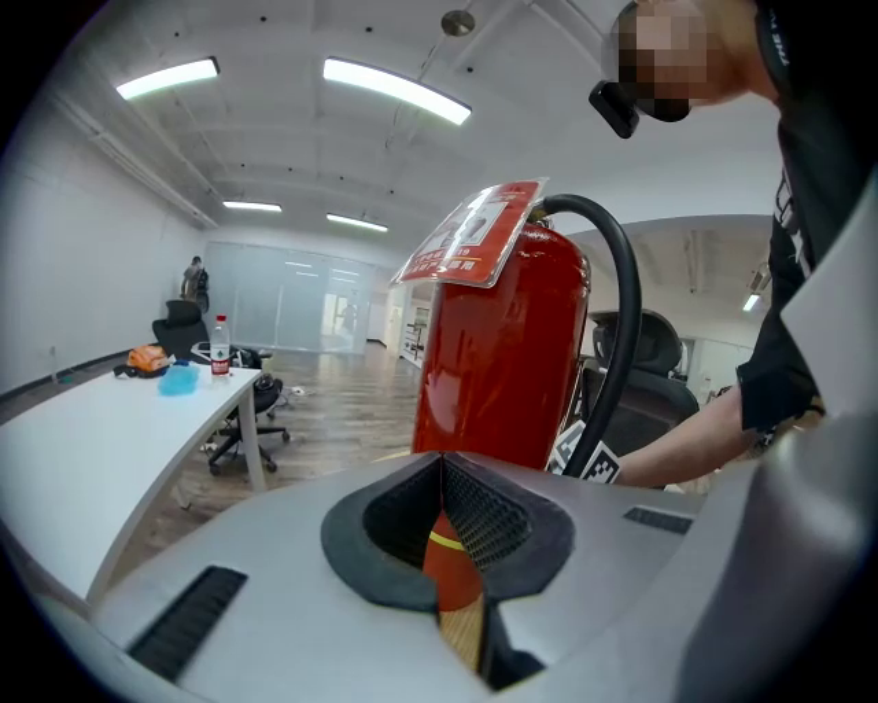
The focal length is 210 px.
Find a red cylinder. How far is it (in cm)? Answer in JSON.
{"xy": [498, 376], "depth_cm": 12.8}
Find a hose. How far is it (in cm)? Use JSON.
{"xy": [611, 231], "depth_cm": 9.6}
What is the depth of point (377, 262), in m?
5.121
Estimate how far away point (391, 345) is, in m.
5.733
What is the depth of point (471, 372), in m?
0.134
